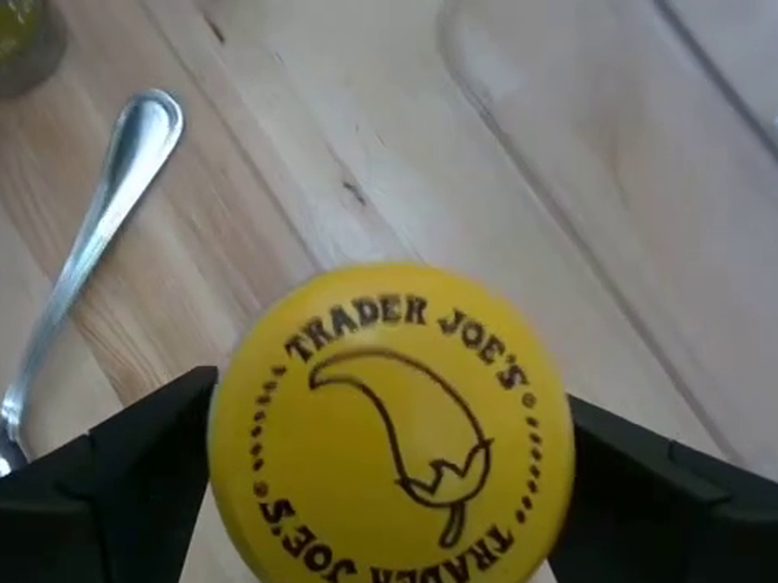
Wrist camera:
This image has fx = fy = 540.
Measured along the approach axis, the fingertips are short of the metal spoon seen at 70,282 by 7 cm.
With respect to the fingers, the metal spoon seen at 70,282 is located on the left.
